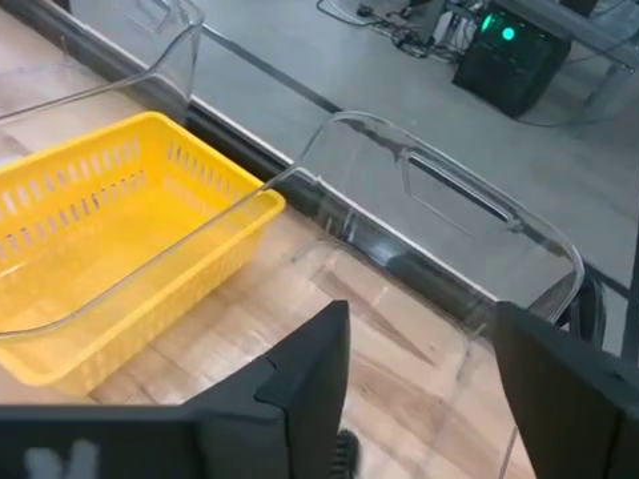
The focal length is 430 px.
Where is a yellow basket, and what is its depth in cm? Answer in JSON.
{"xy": [88, 252], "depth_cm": 25.6}
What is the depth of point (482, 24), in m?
2.302
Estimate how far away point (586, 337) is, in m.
0.296
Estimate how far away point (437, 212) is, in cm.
29.1
